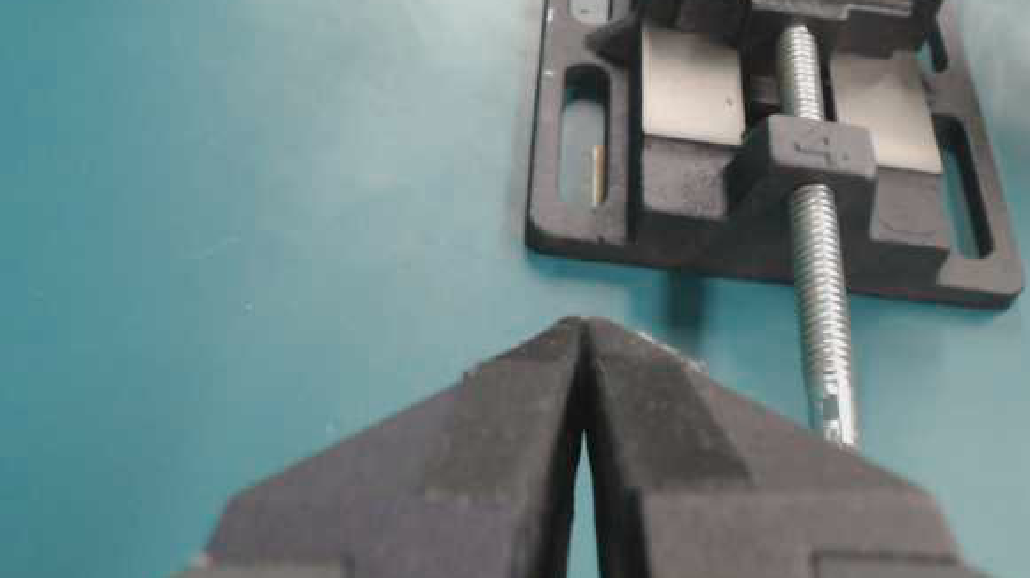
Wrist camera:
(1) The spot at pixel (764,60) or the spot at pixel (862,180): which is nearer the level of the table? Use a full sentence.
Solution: Of the spot at pixel (764,60) and the spot at pixel (862,180), the spot at pixel (764,60) is lower.
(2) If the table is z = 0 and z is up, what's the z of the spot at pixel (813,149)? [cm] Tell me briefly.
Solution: The spot at pixel (813,149) is 5.5 cm above the table.
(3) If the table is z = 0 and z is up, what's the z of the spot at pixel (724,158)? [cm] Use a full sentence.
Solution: Relative to the table, the height of the spot at pixel (724,158) is 2.7 cm.
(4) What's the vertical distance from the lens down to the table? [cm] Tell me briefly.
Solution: The camera is 27.2 cm above the table.
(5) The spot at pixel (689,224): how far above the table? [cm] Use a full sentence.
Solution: Relative to the table, the height of the spot at pixel (689,224) is 2.2 cm.
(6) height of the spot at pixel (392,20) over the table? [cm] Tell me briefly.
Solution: The spot at pixel (392,20) is 0.0 cm above the table.
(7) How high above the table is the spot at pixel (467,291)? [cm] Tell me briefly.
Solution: The spot at pixel (467,291) is 0.0 cm above the table.
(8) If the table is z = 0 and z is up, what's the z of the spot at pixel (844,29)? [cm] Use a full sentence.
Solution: Measured up from the table, the spot at pixel (844,29) is at 4.2 cm.
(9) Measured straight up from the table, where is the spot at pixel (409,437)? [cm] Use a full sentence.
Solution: Relative to the table, the height of the spot at pixel (409,437) is 19.9 cm.
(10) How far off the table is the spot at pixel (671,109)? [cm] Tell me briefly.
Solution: The spot at pixel (671,109) is 2.9 cm above the table.
